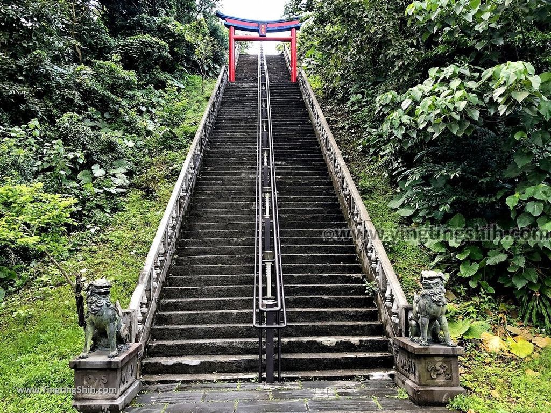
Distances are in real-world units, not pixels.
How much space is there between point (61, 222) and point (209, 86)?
1289 cm

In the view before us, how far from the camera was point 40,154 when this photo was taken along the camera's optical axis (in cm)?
835

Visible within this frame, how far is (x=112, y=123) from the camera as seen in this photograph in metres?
11.3

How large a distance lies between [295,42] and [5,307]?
695 inches

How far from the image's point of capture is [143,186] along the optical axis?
9211mm

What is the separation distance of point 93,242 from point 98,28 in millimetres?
10859

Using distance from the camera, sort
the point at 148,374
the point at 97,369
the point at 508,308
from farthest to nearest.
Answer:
the point at 508,308 > the point at 148,374 > the point at 97,369

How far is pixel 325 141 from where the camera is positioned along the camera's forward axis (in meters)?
10.2

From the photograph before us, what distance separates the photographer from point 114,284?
232 inches

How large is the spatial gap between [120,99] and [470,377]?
487 inches

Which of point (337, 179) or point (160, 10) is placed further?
point (160, 10)

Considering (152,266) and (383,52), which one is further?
(383,52)

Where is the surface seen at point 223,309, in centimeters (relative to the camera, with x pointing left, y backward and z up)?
(83, -551, -164)

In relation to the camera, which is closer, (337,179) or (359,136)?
(337,179)

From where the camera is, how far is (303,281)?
19.8 ft

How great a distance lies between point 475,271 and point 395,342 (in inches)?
79.4

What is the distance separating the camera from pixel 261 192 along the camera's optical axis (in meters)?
7.60

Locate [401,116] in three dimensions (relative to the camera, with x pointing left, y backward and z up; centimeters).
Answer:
(-196, -538, 140)

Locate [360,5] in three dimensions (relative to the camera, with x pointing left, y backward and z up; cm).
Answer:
(-185, -757, 440)

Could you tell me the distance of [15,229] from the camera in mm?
5039

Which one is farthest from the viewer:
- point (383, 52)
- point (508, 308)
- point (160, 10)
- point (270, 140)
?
point (160, 10)

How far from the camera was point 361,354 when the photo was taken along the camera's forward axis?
4766 millimetres

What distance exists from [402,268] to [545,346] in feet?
7.14
